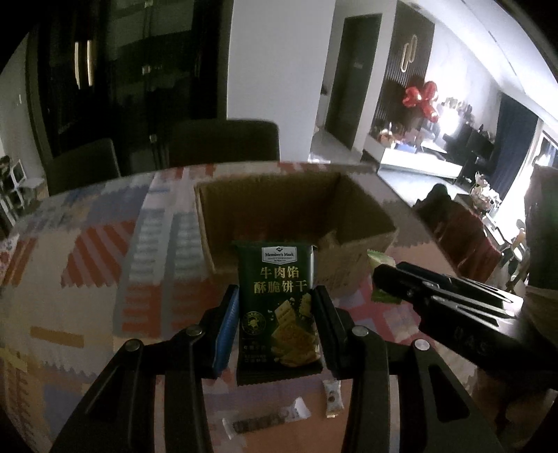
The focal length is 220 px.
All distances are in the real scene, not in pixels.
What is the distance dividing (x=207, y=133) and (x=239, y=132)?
0.106m

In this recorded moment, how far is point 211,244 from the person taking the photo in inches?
13.53

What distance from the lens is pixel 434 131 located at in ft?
7.286

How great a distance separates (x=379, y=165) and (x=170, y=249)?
95.73 inches

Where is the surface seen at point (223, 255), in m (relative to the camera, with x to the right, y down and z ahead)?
(-0.092, 0.031, 0.365)

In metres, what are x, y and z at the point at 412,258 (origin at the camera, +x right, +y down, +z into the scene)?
(0.314, 0.048, 0.421)

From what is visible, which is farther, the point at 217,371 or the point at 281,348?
the point at 281,348

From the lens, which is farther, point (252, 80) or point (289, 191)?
point (252, 80)

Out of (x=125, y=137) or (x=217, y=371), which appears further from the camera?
(x=125, y=137)

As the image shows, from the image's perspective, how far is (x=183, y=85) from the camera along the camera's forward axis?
3.287 feet

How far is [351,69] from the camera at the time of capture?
7.557ft

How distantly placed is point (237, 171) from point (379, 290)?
20.95 inches

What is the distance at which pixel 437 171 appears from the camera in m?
2.413

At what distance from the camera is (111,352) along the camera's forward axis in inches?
8.71

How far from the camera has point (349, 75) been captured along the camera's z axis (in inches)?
93.81

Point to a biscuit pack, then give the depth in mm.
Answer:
(277,306), 114 mm

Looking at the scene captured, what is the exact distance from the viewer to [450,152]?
8.014 ft

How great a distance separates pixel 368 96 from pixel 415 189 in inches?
50.74
